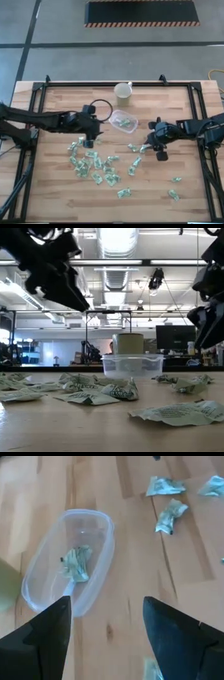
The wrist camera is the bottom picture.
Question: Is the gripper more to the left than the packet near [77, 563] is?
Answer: nope

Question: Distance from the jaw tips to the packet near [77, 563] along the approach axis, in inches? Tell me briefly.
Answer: The approach depth from the fingertips to the packet near [77, 563] is about 6.6 in.

